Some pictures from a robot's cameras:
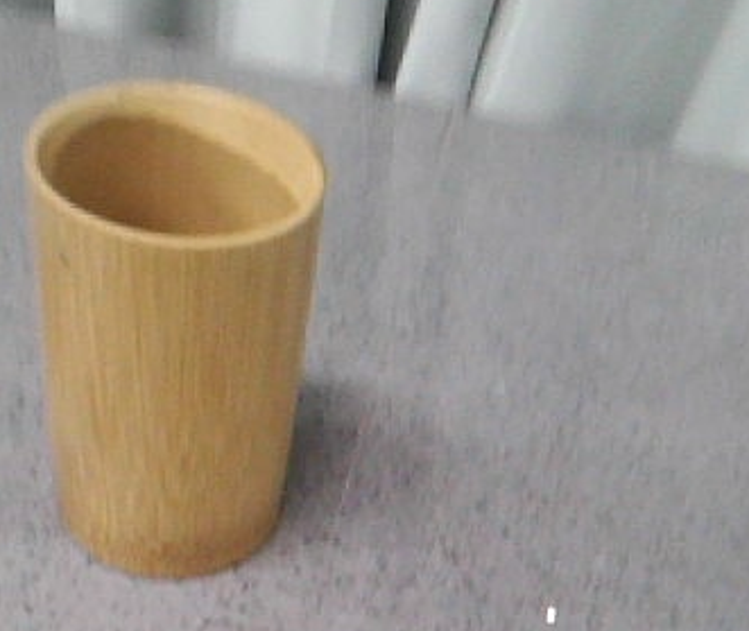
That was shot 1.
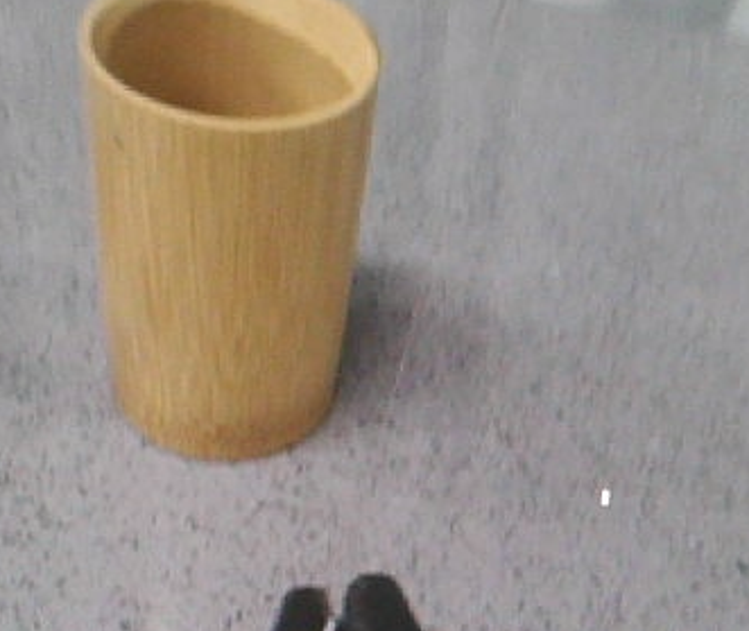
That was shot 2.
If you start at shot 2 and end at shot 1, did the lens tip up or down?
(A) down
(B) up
(B)

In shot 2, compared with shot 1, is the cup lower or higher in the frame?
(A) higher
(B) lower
(A)

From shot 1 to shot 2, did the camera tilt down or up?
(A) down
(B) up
(A)

